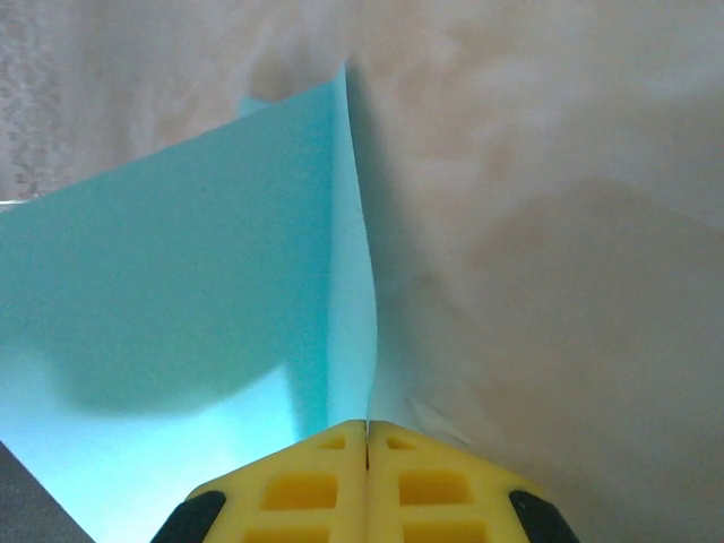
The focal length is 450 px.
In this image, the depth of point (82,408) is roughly 8.8 cm.
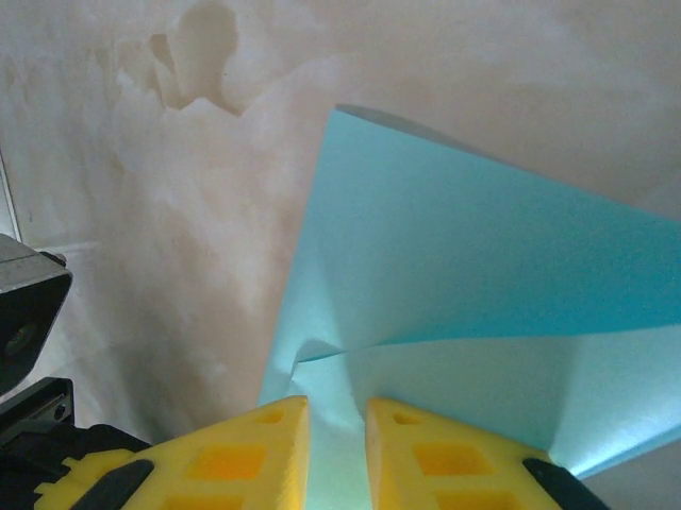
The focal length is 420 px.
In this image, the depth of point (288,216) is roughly 10.0 cm.
